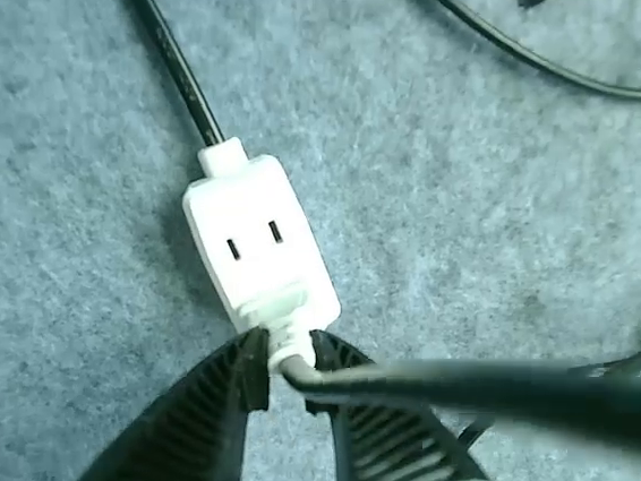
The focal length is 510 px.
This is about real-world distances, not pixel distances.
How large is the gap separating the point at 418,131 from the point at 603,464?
12.2 centimetres

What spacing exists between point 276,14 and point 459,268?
2.98 inches

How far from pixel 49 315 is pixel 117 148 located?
0.049m

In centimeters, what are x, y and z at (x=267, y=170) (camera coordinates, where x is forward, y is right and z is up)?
(11.8, -1.2, 1.6)

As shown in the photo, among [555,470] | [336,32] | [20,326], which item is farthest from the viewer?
[555,470]

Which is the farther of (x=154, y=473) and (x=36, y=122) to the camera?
(x=36, y=122)

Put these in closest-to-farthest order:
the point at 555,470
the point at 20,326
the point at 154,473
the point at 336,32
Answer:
1. the point at 154,473
2. the point at 336,32
3. the point at 20,326
4. the point at 555,470

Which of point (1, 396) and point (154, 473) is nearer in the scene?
point (154, 473)

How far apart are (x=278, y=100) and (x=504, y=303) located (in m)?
0.079

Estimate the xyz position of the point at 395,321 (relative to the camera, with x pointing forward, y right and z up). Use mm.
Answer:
(138, 20, -22)

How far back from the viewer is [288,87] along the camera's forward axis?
11.7cm

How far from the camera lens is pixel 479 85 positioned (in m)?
0.117

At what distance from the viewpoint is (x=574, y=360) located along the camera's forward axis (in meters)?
0.144

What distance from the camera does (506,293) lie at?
13.6 centimetres

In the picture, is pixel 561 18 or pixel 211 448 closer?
pixel 211 448

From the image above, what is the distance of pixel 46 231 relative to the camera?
12.7cm

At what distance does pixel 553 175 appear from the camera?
0.410ft

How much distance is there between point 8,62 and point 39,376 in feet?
0.267

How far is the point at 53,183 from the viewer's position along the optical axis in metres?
0.123

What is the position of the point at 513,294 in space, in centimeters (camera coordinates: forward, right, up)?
(13.6, 5.2, -1.5)

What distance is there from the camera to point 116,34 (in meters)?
0.111

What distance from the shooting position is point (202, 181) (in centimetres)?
11.8

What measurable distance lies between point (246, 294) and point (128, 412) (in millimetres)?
57
